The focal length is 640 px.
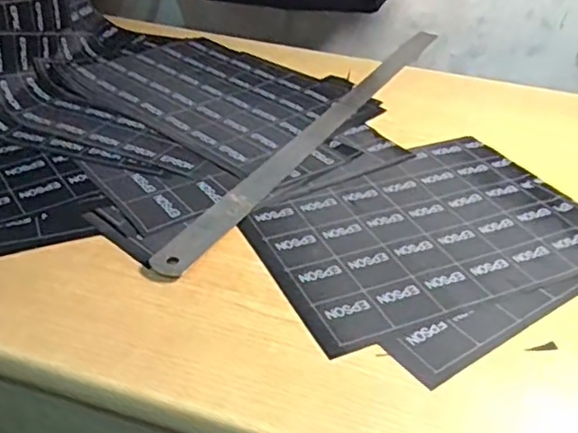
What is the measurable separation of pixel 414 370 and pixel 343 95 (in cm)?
39.2

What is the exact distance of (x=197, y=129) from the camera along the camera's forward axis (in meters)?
0.616

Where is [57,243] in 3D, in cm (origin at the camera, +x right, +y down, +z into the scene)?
(-17.0, 2.0, 47.0)

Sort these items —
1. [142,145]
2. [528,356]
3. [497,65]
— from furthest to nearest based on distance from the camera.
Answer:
[497,65]
[142,145]
[528,356]

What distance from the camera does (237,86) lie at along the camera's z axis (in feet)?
2.336

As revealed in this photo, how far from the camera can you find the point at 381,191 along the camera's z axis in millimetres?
551

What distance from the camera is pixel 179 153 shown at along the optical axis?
57.7cm

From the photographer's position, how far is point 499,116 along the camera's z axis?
67.9cm

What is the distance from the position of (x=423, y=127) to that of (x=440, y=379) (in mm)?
334

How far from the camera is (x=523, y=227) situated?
1.679 feet

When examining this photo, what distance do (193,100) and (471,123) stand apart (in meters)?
0.292

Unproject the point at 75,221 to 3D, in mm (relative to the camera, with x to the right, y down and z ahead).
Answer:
(-164, 3, 492)

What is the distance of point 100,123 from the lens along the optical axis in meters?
0.615

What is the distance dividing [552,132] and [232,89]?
343 mm

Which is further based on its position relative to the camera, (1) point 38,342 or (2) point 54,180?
(2) point 54,180

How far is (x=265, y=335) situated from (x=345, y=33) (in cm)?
64.0

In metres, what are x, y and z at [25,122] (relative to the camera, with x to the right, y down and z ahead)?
(-0.249, -0.089, 0.606)

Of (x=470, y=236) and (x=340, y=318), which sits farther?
(x=470, y=236)

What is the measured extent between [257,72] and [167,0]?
0.943ft

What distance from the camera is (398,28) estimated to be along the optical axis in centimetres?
91.8

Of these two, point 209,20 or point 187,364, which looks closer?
point 187,364

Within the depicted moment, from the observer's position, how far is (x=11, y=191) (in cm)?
52.1

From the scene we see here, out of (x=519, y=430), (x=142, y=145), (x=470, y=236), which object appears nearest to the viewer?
(x=519, y=430)
